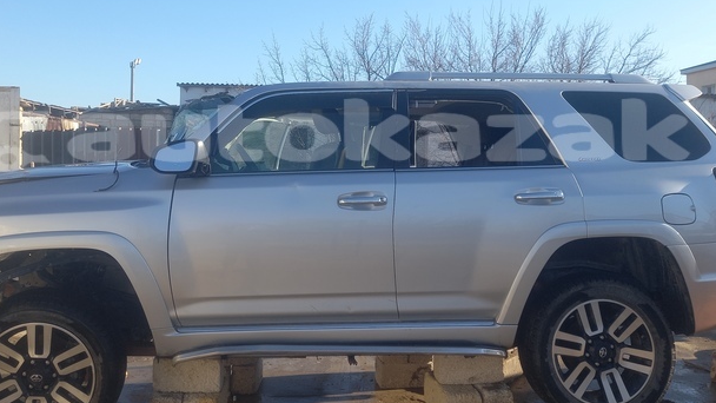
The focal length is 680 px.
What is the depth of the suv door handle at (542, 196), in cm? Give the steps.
Edge pixels: (513, 196), (564, 196)
True span ≈ 25.0 cm
Apparent span = 564 − 513 = 51 px
Distance = focal length × true span ÷ apparent span = 680 × 25.0 ÷ 51 = 333.3 cm
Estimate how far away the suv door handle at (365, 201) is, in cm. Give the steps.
Edge pixels: (337, 200), (387, 200)
True span ≈ 25.2 cm
Apparent span = 387 − 337 = 50 px
Distance = focal length × true span ÷ apparent span = 680 × 25.2 ÷ 50 = 342.7 cm
